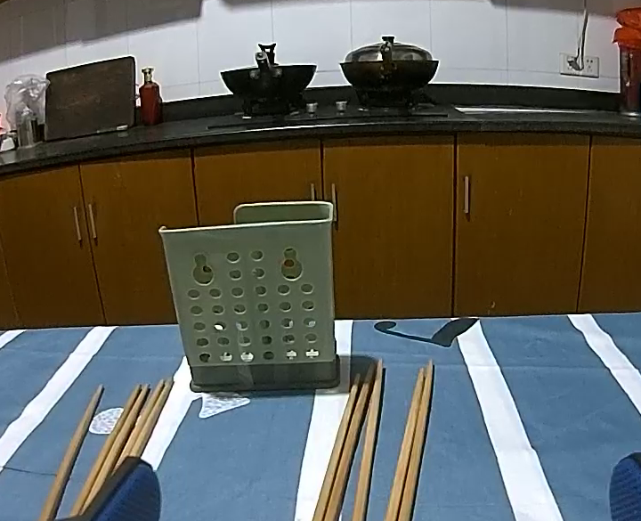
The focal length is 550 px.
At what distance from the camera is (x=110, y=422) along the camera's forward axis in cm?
41.0

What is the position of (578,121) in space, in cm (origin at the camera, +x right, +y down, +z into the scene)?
(75.3, -43.0, 146.7)

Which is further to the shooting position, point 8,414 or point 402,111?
point 402,111

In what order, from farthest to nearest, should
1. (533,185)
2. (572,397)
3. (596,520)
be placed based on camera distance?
(533,185)
(572,397)
(596,520)

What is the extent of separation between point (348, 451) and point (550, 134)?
1380 millimetres

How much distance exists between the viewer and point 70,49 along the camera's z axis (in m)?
2.020

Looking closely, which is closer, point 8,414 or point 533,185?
point 8,414

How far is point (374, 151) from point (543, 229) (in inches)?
21.98

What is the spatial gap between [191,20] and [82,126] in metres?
0.604

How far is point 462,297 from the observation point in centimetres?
163.8

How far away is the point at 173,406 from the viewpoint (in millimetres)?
432

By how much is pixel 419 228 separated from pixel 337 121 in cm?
39.1

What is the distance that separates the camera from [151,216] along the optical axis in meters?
1.617

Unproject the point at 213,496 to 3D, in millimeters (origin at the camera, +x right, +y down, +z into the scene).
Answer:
(-72, 150, 326)

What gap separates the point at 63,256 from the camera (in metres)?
1.676

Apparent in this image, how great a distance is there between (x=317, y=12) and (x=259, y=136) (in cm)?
73.2

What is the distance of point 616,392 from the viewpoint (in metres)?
0.400

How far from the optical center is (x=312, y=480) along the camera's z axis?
0.336 meters

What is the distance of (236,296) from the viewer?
0.424 m

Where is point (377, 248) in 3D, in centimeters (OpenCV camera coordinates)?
(16.6, -3.5, 160.8)

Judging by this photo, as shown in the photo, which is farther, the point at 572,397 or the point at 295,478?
the point at 572,397

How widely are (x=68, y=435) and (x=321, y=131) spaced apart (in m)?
1.241

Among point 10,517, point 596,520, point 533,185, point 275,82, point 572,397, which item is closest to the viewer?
point 596,520
